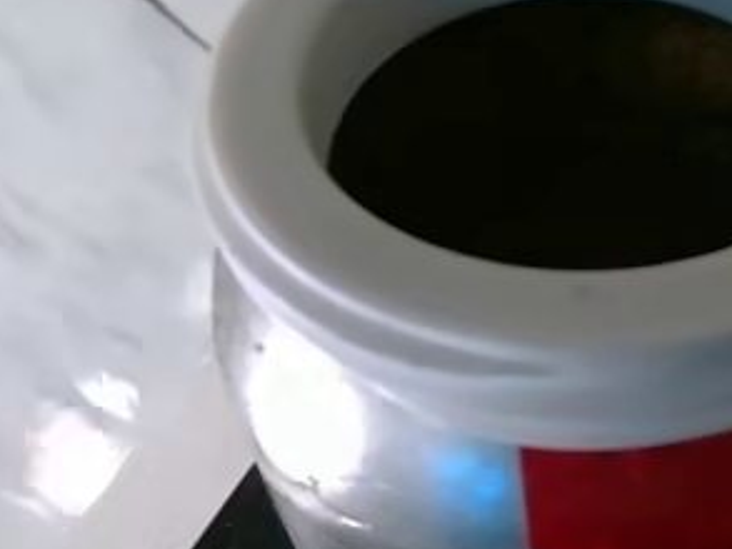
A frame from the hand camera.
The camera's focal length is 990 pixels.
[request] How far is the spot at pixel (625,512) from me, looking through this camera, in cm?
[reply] 5.6 centimetres
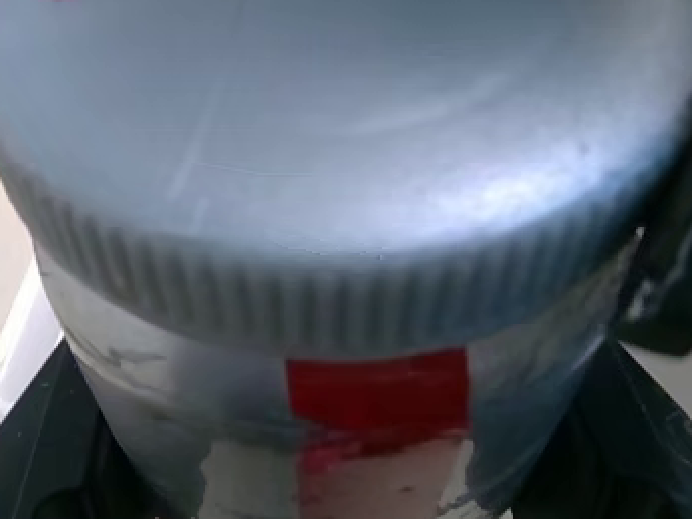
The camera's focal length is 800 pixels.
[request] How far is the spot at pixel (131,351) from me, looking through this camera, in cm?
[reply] 6.2 centimetres
